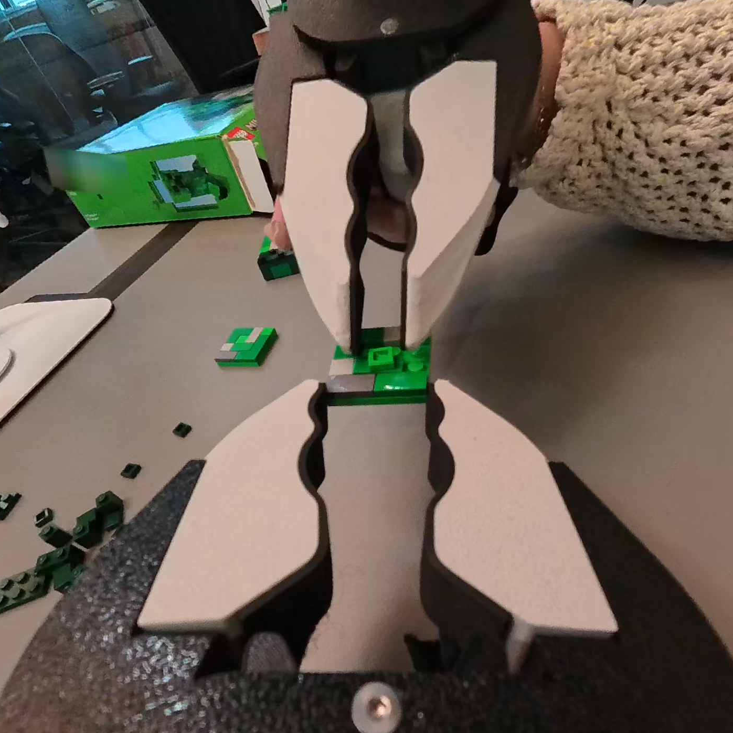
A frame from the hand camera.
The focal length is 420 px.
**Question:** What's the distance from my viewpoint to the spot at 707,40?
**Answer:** 20.6 centimeters.

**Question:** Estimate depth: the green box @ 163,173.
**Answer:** 47.5 centimeters.

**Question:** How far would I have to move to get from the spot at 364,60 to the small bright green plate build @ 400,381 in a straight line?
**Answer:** 11.1 centimeters.

